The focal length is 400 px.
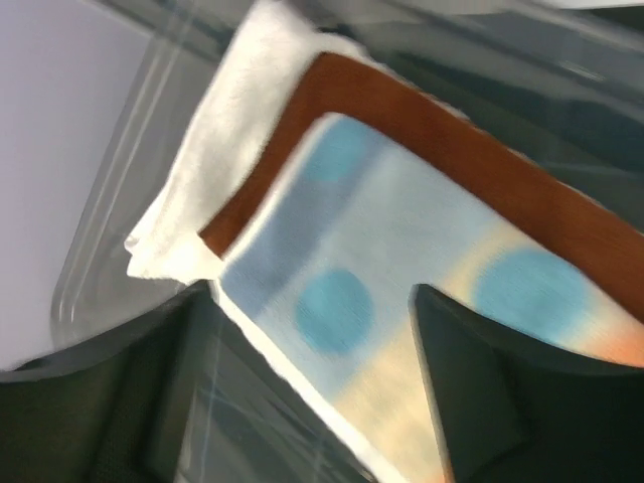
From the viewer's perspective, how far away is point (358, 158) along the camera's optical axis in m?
0.208

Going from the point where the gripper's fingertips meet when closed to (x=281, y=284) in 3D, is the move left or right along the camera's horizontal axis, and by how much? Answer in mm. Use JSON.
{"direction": "left", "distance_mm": 21}

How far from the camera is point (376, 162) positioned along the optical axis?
204mm

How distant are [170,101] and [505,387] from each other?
247 millimetres

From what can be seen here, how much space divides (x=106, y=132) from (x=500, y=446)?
0.311 m

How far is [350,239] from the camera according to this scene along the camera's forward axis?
210mm

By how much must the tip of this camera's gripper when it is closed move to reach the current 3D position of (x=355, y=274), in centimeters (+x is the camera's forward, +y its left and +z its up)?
(6.0, -2.1, 0.2)

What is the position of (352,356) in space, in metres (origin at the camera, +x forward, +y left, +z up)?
(0.211, -0.016, -0.060)

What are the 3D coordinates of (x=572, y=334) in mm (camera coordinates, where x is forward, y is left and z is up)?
(163, -104, -38)

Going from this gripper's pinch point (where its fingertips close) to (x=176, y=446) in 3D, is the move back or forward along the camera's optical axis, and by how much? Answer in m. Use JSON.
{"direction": "back", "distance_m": 0.042}

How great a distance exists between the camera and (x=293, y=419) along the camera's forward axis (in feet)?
0.972

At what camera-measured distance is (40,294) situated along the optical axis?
269 mm

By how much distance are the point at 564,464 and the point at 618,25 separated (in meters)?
0.234

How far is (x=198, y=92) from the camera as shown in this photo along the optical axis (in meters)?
0.250

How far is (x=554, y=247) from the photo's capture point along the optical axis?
178 millimetres

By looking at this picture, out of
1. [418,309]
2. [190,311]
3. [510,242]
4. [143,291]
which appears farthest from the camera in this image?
[143,291]

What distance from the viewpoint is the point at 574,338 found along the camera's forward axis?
0.162 meters

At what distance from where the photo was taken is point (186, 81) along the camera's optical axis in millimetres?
247

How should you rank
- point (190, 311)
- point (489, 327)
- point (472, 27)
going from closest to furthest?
point (489, 327) < point (190, 311) < point (472, 27)

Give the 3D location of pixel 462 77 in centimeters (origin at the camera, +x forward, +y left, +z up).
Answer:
(23.7, -8.4, 10.0)

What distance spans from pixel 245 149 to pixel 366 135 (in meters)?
0.084

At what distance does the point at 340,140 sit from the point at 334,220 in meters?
0.043

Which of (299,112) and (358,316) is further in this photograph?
(299,112)

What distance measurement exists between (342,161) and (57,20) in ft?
0.672

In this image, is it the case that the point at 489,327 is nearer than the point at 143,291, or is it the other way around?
the point at 489,327

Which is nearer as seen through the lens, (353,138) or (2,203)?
(353,138)

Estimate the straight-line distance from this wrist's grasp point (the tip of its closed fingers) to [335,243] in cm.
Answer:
6.8
